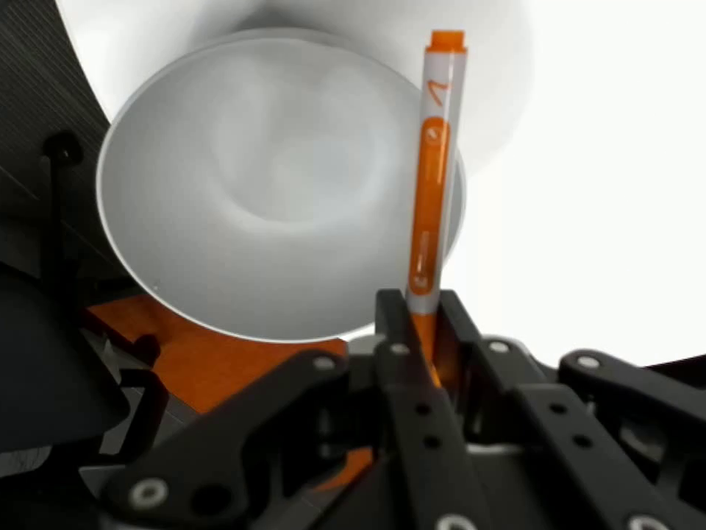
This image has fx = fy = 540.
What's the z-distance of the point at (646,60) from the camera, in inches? 11.0
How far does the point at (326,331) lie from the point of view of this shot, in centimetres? 30.4
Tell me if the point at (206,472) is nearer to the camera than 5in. Yes
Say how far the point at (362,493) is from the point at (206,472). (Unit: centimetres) 2.6
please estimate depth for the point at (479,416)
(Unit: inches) 5.1
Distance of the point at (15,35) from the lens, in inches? 36.3
